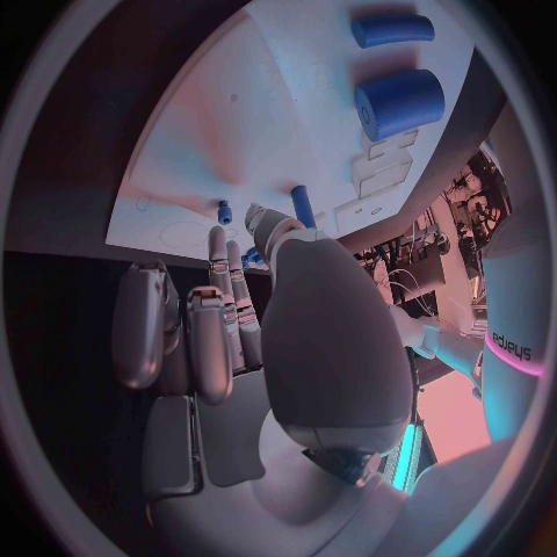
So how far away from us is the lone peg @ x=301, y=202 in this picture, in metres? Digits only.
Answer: 0.141
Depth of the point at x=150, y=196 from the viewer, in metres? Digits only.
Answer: 0.111
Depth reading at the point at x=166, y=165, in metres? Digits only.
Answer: 0.090
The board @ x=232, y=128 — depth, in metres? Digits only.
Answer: 0.086
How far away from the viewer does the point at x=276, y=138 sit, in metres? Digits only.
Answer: 0.103
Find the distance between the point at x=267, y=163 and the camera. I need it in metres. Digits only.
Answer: 0.124
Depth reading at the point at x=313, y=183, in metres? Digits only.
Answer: 0.164
